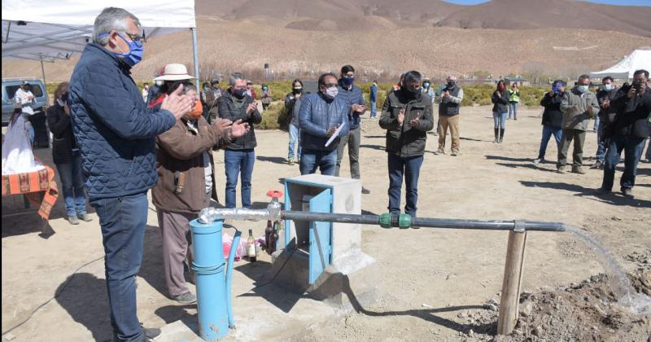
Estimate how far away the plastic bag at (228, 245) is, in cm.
526.6
